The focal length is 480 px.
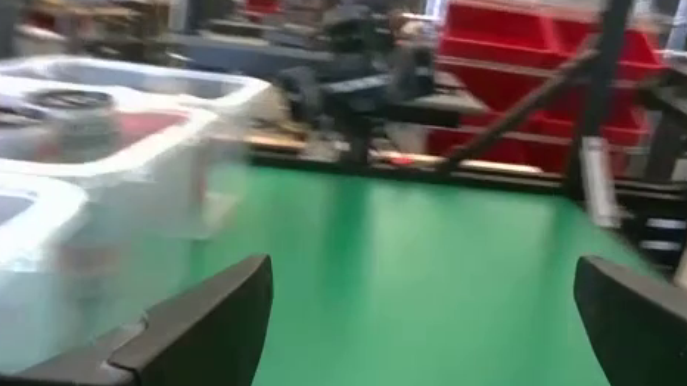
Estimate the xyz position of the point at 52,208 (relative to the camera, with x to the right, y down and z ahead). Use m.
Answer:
(-0.119, 0.006, 0.205)

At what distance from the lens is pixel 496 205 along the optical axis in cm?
69.0

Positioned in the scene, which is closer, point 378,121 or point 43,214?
point 43,214

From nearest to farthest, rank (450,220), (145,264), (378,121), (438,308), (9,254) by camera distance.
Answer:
1. (9,254)
2. (145,264)
3. (438,308)
4. (450,220)
5. (378,121)

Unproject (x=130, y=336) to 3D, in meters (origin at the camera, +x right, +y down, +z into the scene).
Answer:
(-0.030, 0.020, 0.070)

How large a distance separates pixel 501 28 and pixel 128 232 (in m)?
2.602

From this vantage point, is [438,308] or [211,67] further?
[211,67]

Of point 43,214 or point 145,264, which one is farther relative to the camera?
point 145,264

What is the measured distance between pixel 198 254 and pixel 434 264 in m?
0.239

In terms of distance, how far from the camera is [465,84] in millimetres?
2577

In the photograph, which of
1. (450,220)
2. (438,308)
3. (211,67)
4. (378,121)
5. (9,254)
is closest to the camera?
(9,254)

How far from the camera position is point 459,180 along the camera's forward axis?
30.21 inches

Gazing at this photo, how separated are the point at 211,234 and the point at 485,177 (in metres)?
0.464

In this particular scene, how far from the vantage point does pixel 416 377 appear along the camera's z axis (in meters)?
0.341

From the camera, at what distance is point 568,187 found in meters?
0.759

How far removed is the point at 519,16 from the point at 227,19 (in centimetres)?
178.1

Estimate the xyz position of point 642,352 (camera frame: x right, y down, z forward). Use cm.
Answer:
(5.3, 2.8, 7.9)

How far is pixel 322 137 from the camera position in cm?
85.6

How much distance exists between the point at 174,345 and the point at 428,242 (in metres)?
0.502

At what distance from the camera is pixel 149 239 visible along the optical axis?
1.215ft

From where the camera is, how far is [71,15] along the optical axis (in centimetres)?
479.1

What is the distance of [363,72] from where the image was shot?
1.894 feet

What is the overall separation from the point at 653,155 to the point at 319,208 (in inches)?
132.51
